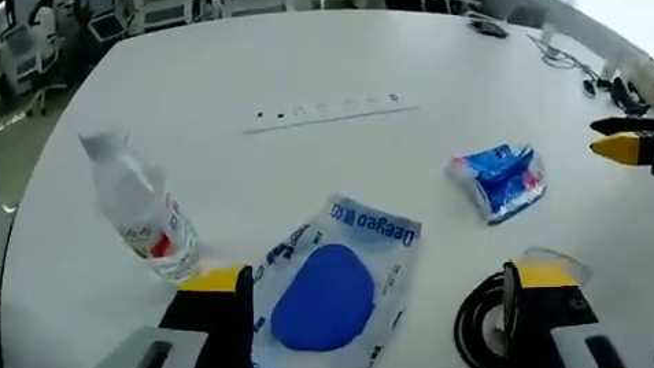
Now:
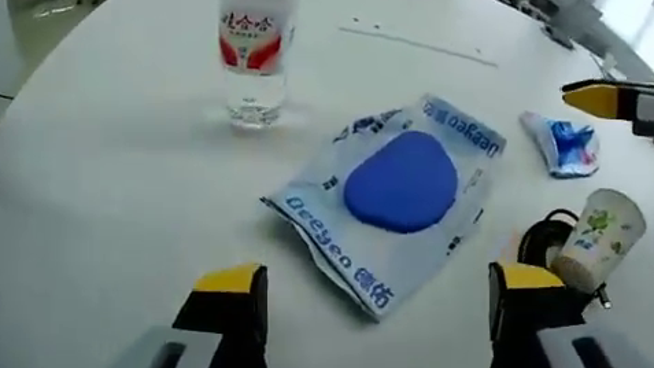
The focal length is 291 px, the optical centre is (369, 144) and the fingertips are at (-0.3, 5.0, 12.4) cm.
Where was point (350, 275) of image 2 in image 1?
out of view
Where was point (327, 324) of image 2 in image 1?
out of view
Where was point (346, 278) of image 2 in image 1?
out of view
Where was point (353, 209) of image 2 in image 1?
[282, 341]
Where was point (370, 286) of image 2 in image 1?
out of view
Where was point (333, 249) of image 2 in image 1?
out of view
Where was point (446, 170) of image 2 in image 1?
[361, 279]
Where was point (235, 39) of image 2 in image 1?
[134, 243]
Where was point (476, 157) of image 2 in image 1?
[392, 251]
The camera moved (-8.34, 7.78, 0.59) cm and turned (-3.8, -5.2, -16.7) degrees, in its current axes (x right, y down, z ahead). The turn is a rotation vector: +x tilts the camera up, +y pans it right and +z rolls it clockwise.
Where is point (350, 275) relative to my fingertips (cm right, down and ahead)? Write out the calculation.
Match in image 1: out of view, so can't triangulate
Depth ~ 15.8 cm
Right of the camera ~ -1.1 cm
Down from the camera ~ 7.7 cm
From the fingertips = (right, down, depth) - fingertips = (-1.1, 7.7, 15.8) - (-0.3, 5.0, 12.4) = (-0.8, 2.7, 3.4) cm
Would the fingertips close on that exact spot? no
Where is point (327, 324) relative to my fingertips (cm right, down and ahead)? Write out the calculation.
Match in image 1: out of view, so can't triangulate
Depth ~ 14.8 cm
Right of the camera ~ -2.5 cm
Down from the camera ~ 10.7 cm
From the fingertips = (right, down, depth) - fingertips = (-2.5, 10.7, 14.8) - (-0.3, 5.0, 12.4) = (-2.2, 5.7, 2.4) cm
Would the fingertips close on that exact spot? no
